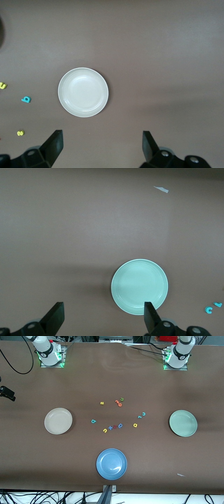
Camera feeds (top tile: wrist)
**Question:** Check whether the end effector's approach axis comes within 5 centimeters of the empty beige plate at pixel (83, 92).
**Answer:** no

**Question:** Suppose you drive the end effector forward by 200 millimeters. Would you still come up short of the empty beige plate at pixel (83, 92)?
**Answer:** yes

